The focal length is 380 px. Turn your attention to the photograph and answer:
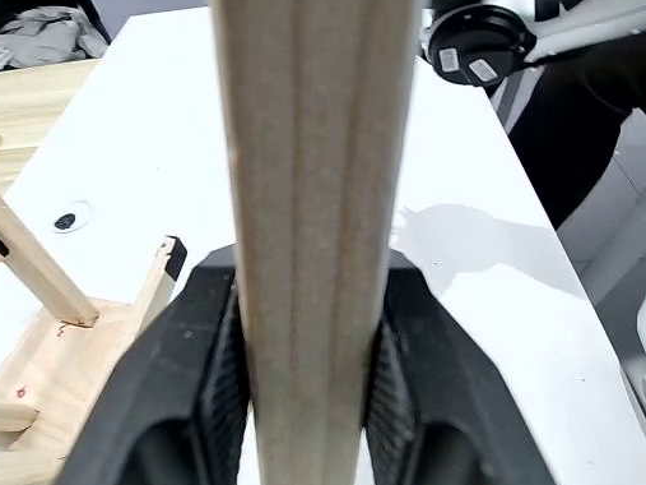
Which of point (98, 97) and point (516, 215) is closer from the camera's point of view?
point (516, 215)

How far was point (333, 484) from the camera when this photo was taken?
8.8 centimetres

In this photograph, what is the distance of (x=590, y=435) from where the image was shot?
0.982 feet

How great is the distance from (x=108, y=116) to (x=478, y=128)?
578 mm

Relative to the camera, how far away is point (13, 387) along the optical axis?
1.125 ft

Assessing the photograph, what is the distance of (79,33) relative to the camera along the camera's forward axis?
1353 mm

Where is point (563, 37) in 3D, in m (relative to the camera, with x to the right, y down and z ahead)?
(0.159, -0.135, 0.260)

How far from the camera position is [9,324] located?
1.285 feet

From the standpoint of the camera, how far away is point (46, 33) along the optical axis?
1.32m

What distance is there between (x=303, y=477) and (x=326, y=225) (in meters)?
0.06

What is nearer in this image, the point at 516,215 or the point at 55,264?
the point at 55,264

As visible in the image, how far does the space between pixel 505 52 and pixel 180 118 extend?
0.49 m

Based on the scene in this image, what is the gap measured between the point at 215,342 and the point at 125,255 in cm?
43.8

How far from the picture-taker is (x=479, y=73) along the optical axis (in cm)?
28.7

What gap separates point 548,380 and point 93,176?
1.930ft

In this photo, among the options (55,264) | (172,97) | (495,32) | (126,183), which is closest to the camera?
(495,32)

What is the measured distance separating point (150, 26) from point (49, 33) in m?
0.81

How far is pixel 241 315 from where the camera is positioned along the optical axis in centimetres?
6.9

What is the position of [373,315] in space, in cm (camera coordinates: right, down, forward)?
(0.8, 1.2, 6.3)

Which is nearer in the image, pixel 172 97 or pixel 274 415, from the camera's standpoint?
pixel 274 415

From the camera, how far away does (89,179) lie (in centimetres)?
53.0

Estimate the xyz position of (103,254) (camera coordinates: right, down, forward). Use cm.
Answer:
(-25.8, 1.4, 44.4)

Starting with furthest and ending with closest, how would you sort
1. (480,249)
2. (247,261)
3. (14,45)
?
(14,45) → (480,249) → (247,261)
